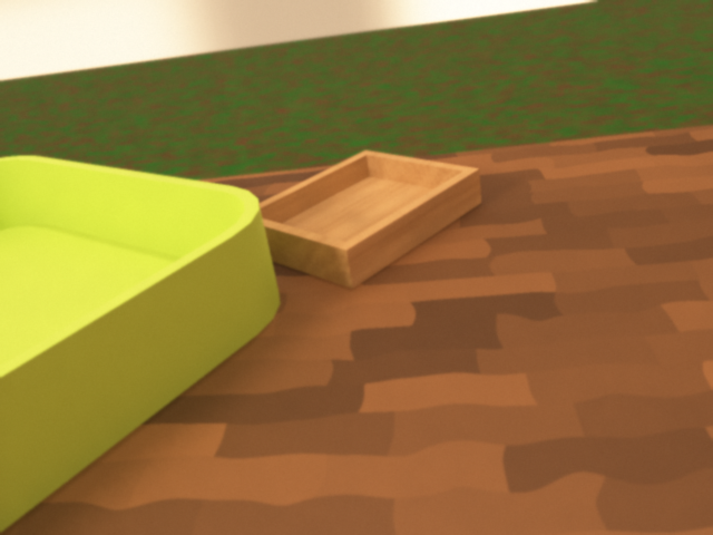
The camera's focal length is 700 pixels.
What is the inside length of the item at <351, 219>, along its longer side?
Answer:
7.3cm.
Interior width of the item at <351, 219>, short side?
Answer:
5.5cm.
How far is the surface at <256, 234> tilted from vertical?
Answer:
0°.
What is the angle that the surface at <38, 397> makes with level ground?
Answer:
90°.
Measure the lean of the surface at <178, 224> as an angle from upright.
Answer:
0°.
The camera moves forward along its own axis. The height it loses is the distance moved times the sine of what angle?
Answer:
28°.
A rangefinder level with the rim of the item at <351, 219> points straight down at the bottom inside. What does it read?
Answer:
1.1cm.
